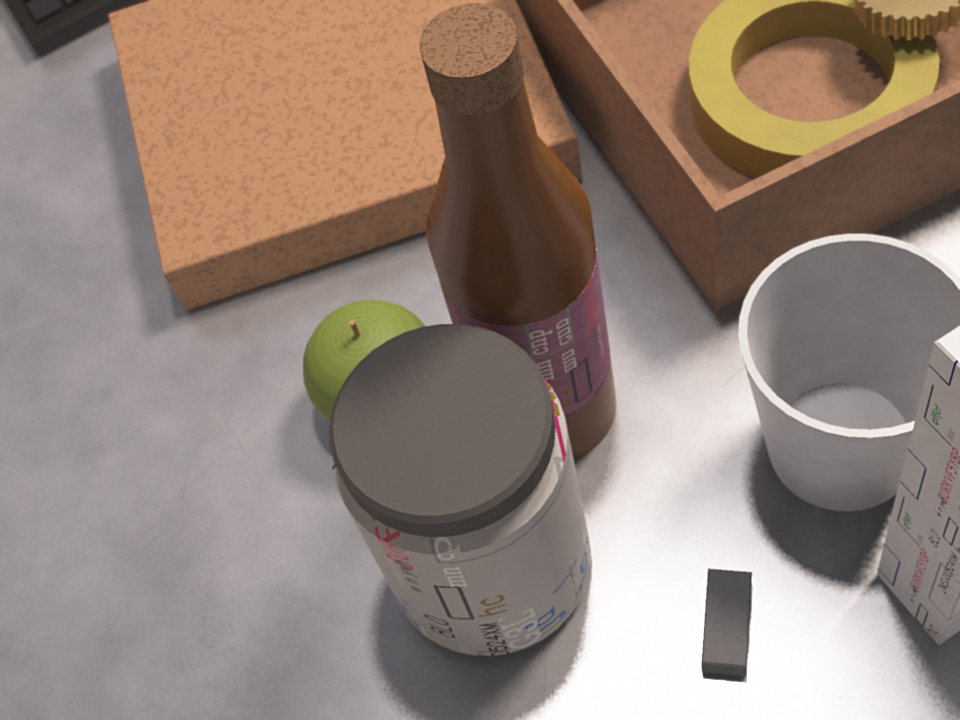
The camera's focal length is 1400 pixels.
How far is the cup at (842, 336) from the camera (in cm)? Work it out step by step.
Real span ≈ 11.0 cm
Edge pixels: (787, 486), (880, 236)
Span in the image = √((880 − 787)² + (486 − 236)²) = 267 px
Distance = focal length × real span / span in the image = 1400 × 11.0 / 267 = 57.7 cm
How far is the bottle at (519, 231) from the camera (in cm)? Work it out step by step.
Real span ≈ 5.9 cm
Edge pixels: (428, 244), (592, 221)
Span in the image = √((592 − 428)² + (244 − 221)²) = 166 px
Distance = focal length × real span / span in the image = 1400 × 5.9 / 166 = 49.8 cm
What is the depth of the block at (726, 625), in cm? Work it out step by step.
Real span ≈ 4.1 cm
Edge pixels: (723, 673), (730, 570)
Span in the image = √((730 − 723)² + (673 − 570)²) = 103 px
Distance = focal length × real span / span in the image = 1400 × 4.1 / 103 = 55.7 cm
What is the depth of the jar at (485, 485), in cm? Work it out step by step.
Real span ≈ 8.0 cm
Edge pixels: (349, 513), (574, 467)
Span in the image = √((574 − 349)² + (513 − 467)²) = 230 px
Distance = focal length × real span / span in the image = 1400 × 8.0 / 230 = 48.7 cm
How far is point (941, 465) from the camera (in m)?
0.447
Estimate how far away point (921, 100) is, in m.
0.580
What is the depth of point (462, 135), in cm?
44.0
